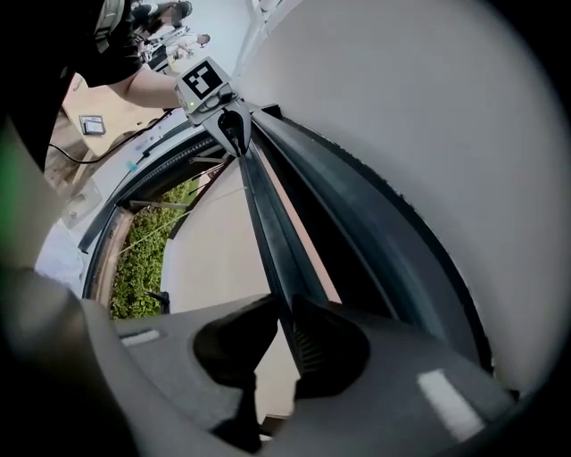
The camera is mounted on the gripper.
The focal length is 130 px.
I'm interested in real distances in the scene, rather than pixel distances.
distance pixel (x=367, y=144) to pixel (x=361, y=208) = 0.146 m.
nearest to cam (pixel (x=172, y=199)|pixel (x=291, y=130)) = Pixel (x=291, y=130).
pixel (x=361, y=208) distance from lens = 0.110 m.
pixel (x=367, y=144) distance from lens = 0.175 m.
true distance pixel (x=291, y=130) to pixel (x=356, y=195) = 0.199 m.
